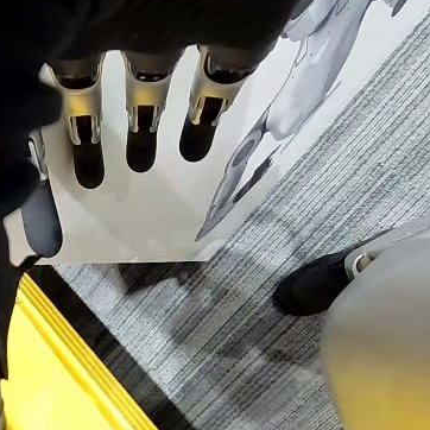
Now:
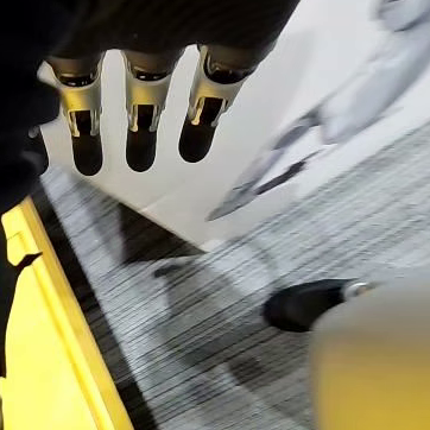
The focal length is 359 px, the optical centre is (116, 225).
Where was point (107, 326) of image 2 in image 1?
[130, 358]
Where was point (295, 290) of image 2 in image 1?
[298, 274]
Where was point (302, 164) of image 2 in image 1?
[266, 163]
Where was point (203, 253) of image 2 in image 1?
[201, 263]
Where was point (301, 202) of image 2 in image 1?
[276, 190]
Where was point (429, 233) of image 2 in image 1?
[405, 184]
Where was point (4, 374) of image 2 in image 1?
on the gripper
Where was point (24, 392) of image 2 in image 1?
out of view
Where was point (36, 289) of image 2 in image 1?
[50, 352]
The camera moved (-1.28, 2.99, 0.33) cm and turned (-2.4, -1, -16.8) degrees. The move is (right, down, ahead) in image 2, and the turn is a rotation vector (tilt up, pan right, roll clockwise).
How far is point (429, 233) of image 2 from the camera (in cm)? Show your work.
In image 1: (405, 184)
Lens distortion: small
Without the rotation = (405, 184) rotated by (2.4, 1, 16.8) degrees = (417, 256)
Disparity in y = 256 - 233 = 23 px
Pixels from centre = 256 - 225 = 31 px
Depth = (focal length * move down - pixels from centre * move ahead) / disparity = (359 * 2.99 - 31 * 0.33) / 23 = (1073.41 - 10.23) / 23 = 1063.18 / 23 = 46.2 cm
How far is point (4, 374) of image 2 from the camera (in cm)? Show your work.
In image 1: it moves with the camera, so can't triangulate
Depth: about 9.3 cm
